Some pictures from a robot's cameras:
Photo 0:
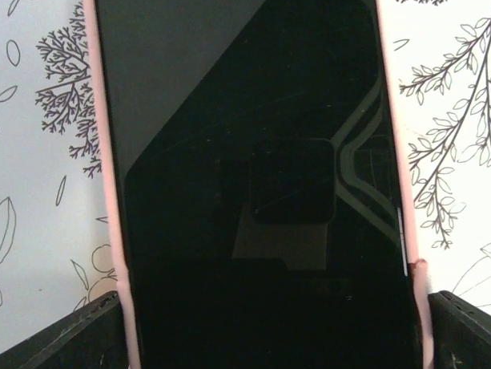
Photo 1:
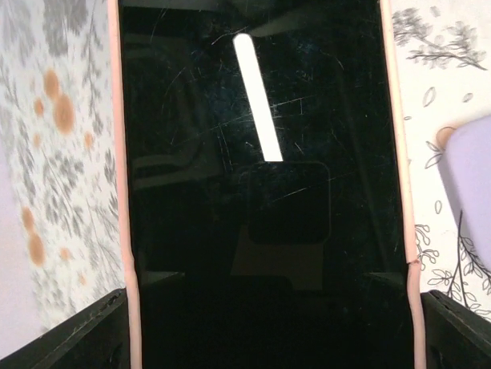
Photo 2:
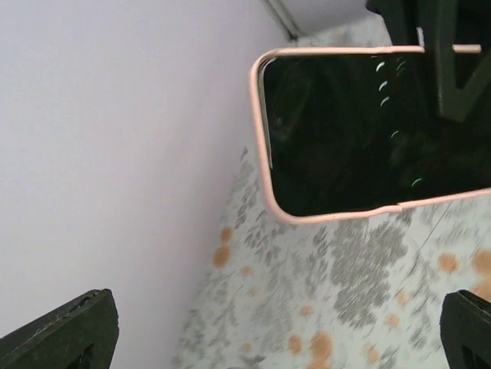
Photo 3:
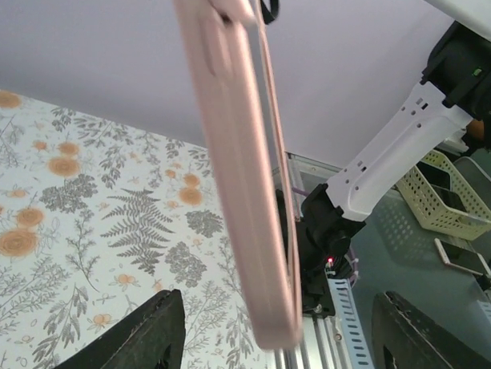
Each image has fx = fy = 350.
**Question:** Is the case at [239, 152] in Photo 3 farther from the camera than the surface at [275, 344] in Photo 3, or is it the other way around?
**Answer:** It would be the surface at [275, 344] in Photo 3.

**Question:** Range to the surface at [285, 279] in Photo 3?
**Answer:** It's roughly 85 millimetres from the lens.

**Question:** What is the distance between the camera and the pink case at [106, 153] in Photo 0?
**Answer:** Estimated at 98 millimetres.

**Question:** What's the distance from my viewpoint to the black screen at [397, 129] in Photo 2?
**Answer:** Looks like 154 millimetres.

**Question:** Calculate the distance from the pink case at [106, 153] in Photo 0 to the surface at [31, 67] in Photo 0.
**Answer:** Around 36 millimetres.

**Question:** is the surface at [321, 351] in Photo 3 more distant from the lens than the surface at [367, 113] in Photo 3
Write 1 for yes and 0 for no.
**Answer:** 0

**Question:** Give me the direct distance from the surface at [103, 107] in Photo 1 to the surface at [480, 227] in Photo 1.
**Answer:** It's about 322 millimetres.

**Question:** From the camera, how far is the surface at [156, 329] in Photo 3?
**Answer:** Around 76 millimetres.

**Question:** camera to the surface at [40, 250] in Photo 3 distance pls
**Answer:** Close to 438 millimetres.

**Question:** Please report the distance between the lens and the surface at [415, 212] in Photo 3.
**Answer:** The surface at [415, 212] in Photo 3 sits about 826 millimetres away.

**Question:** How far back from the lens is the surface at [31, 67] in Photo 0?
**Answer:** I'd say 105 millimetres.

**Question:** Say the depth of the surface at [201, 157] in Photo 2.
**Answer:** It's roughly 636 millimetres from the lens.

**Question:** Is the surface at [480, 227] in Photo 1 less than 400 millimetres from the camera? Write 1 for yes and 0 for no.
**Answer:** 1

